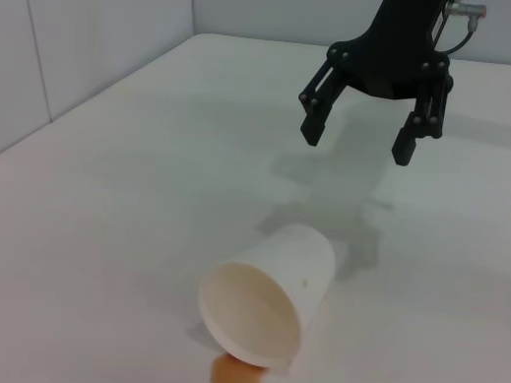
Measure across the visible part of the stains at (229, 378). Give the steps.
True size ≈ 3.1 cm
Edges: (210, 378), (262, 378)
Size in the image = 262 - 210 = 52 px
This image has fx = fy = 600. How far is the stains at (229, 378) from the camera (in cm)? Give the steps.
Depth = focal length · true size / size in the image = 600 · 3.1 / 52 = 35.8 cm
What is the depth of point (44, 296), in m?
0.42
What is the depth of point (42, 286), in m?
0.43
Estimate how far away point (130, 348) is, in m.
0.38
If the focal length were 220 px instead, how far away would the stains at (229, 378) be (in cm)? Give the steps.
Depth = focal length · true size / size in the image = 220 · 3.1 / 52 = 13.1 cm
